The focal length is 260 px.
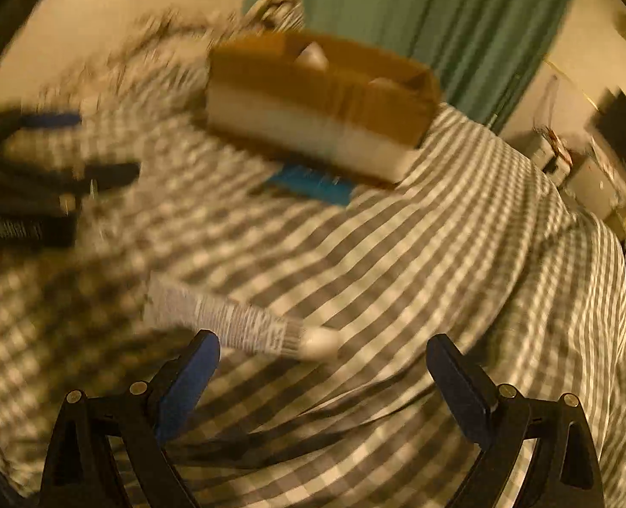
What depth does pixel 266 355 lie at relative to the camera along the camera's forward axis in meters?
0.14

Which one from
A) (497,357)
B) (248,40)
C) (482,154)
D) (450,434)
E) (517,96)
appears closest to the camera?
(450,434)

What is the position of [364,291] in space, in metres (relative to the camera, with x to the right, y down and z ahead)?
(0.034, 0.024, 0.170)

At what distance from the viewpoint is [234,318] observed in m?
0.13

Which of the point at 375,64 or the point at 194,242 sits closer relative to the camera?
the point at 194,242

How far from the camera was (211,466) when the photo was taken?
99 mm

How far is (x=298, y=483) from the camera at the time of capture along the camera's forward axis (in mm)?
92

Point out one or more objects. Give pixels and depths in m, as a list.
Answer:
- white printed tube [239, 319]: 0.132 m

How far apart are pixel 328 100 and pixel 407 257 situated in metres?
0.14

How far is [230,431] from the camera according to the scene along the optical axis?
0.12 m

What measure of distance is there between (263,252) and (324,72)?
0.15 m

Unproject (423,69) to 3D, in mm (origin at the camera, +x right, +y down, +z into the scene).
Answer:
(150, -258, 274)

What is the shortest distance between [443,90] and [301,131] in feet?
6.94

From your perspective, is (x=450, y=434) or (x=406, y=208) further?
(x=406, y=208)

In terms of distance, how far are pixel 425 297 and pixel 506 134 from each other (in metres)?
2.13

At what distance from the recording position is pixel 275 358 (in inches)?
5.67

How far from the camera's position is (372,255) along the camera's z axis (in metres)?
0.19

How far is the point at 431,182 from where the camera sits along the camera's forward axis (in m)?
0.28
